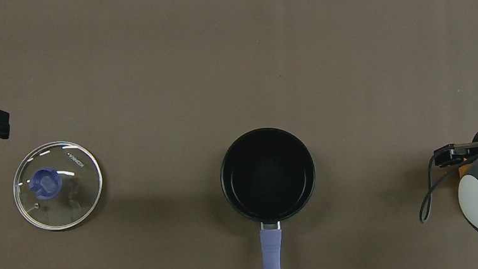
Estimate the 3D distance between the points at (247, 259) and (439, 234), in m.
0.38
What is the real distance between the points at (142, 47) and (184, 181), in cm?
29.7
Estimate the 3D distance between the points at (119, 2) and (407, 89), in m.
0.63
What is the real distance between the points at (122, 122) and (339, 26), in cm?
49.5
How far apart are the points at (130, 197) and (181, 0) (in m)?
0.43
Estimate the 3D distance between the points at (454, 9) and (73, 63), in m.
0.81
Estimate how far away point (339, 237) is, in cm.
85.7
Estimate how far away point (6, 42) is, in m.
0.91
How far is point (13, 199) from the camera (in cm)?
85.5
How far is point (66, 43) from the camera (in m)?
0.91
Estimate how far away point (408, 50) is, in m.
0.92
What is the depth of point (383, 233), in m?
0.86
